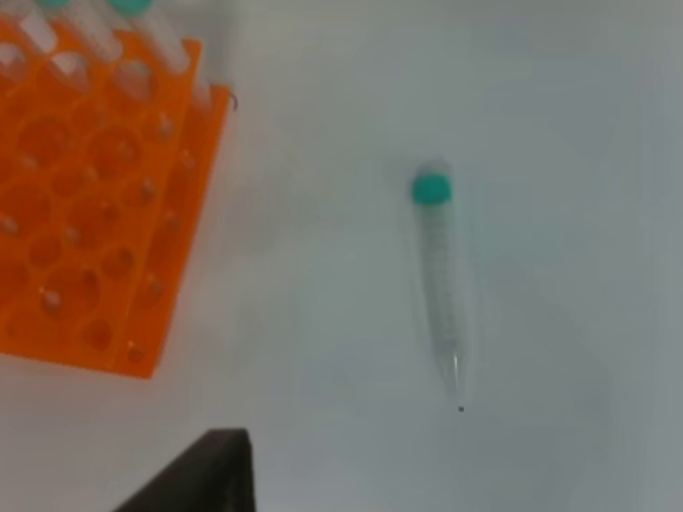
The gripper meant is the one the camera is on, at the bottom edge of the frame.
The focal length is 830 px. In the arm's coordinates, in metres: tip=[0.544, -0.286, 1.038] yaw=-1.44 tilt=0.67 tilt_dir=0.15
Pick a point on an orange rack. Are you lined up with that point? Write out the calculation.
Orange rack: at (106, 169)
Where the gripper would land if lowered vertically: (456, 510)
Error right in the picture ≈ -0.176 m
Error up in the picture ≈ 0.167 m
Picture right, in the arm's axes = (cos(yaw), sin(yaw)) = (cos(-1.44), sin(-1.44)) = (0.130, -0.991)
Picture up, in the arm's axes = (-sin(yaw), cos(yaw)) = (0.991, 0.130)
Move = error right * picture right + error up * picture up = -0.176 * (0.130, -0.991) + 0.167 * (0.991, 0.130) = (0.143, 0.196) m
Goal = tip + move = (0.544, -0.286) + (0.143, 0.196) = (0.687, -0.090) m
Length of the move = sqrt(0.143^2 + 0.196^2) = 0.243 m
Lined up (within 0.02 m)? 0.243 >= 0.02, so no
